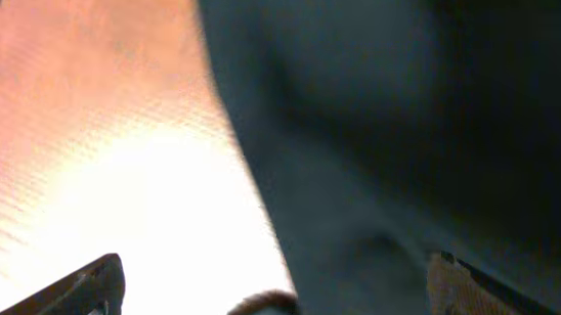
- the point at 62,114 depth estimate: 164 mm.
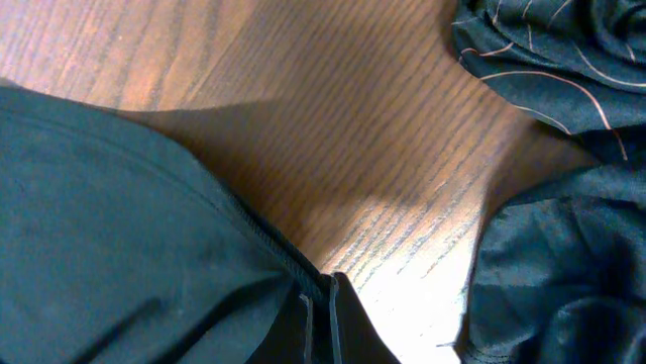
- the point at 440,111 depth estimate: 139 mm.
